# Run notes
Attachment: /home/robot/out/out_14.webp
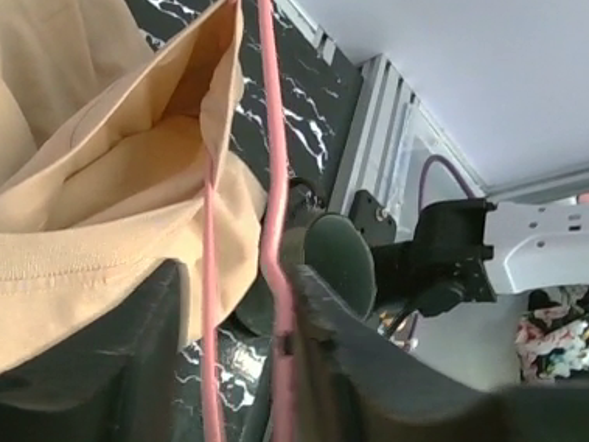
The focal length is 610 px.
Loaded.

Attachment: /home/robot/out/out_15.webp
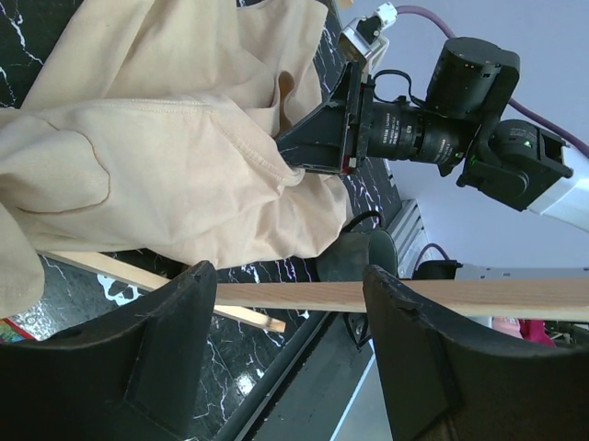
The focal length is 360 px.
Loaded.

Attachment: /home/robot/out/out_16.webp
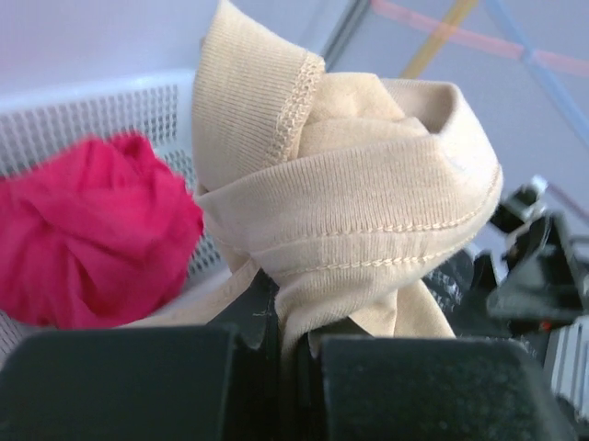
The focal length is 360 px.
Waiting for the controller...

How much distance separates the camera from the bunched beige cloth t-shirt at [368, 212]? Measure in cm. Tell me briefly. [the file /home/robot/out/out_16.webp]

About 8.4 cm from the camera.

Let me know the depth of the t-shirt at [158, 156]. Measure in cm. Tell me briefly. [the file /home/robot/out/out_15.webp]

Depth: 25.9 cm.

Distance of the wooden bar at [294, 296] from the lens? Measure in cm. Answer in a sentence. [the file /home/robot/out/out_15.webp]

It's about 23.1 cm away.

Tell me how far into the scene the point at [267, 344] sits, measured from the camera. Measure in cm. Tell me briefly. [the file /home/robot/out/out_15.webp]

Close to 42.3 cm.

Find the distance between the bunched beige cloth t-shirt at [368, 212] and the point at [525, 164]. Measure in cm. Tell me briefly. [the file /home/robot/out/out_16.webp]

approx 71.6 cm

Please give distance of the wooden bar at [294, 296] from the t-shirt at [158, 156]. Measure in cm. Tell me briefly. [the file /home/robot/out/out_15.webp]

Just about 14.1 cm.

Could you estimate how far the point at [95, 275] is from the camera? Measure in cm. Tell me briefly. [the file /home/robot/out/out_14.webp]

Estimated at 29.2 cm.

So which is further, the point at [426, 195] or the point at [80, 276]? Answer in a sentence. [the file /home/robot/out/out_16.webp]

The point at [80, 276] is more distant.

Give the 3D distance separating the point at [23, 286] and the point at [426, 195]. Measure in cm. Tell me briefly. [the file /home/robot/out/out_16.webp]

Around 34.0 cm.

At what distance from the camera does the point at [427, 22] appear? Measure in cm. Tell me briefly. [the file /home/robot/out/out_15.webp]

Looks like 66.1 cm.

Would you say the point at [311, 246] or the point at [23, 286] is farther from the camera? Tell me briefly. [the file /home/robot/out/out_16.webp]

Probably the point at [23, 286].

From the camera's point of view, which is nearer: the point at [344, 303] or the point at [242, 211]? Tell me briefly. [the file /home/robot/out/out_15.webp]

The point at [344, 303], by the look of it.

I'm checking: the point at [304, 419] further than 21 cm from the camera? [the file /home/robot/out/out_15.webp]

yes

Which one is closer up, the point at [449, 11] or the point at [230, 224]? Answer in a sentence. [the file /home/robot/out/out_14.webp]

The point at [230, 224] is the nearer one.

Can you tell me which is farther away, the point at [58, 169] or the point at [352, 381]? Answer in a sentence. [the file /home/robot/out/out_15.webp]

That's the point at [352, 381].

